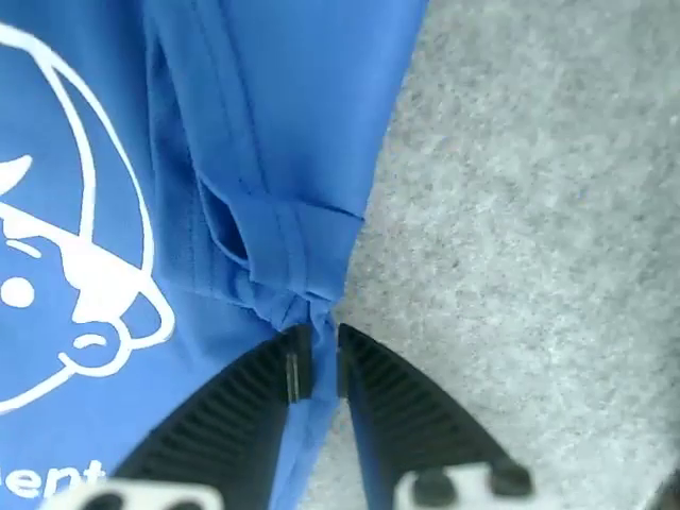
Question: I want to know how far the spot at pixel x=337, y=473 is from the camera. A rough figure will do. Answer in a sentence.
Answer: I'd estimate 22 cm.

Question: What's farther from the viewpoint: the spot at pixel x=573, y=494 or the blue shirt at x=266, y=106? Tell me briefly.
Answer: The spot at pixel x=573, y=494, I'd say.

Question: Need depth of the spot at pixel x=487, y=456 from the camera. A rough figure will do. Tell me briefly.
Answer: Estimated at 8 cm.

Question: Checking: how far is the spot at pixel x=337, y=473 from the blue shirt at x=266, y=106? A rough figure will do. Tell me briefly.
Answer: Around 17 cm, point to point.

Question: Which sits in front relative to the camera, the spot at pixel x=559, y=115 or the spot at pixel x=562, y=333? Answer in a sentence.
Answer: The spot at pixel x=559, y=115 is closest.

